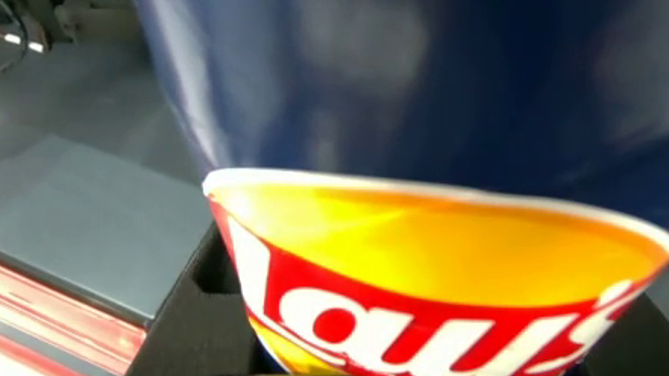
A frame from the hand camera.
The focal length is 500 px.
Q: Would you say the spot at 196,358 is behind the spot at 437,155, depth-wise, from the camera's view?
A: Yes
Q: what is distance of the spot at 668,338 to the camera
A: 0.078 meters
Q: How far is the spot at 437,155 from the spot at 554,164?
A: 0.011 meters
Q: How much more distant from the viewpoint is the spot at 120,59 than the spot at 378,135?
A: 0.498 meters
Q: Assess if the spot at 72,287 is at a larger distance from the camera than the spot at 554,164.
A: Yes
Q: Estimate, in the real 3D scene, the distance from the spot at 196,358 to the spot at 378,135.
A: 0.051 meters
